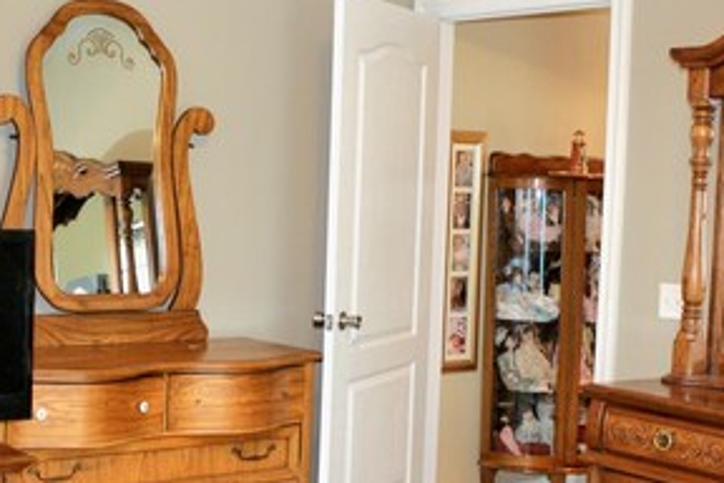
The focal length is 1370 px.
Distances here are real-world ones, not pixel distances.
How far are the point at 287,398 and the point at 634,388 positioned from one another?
48.8 inches

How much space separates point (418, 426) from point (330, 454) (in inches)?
31.5

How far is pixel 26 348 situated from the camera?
356 cm

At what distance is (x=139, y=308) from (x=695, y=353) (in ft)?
6.01

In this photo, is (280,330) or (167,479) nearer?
(167,479)

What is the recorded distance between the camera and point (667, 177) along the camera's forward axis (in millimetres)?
4485

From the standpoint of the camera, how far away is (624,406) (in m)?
3.81

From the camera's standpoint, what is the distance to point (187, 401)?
4.30 m

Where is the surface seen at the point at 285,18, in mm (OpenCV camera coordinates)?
(-287, -827, 5104)

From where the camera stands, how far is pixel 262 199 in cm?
507

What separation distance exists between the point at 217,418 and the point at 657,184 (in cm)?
162

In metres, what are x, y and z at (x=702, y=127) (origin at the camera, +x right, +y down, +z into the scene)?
(1.00, -0.34, 4.09)

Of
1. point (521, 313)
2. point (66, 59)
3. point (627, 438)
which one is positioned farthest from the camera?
point (521, 313)

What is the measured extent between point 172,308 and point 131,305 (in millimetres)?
178

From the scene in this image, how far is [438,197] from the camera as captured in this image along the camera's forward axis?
543 centimetres

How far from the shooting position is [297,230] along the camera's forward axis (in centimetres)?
520

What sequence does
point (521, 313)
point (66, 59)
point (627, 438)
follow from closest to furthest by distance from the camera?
point (627, 438), point (66, 59), point (521, 313)

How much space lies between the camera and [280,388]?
4.55 m

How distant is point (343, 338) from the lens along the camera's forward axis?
4.71 metres

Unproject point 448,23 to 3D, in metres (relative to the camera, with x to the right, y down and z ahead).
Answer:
(0.33, -0.85, 5.37)

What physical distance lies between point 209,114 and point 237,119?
175 mm

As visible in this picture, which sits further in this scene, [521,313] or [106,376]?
[521,313]
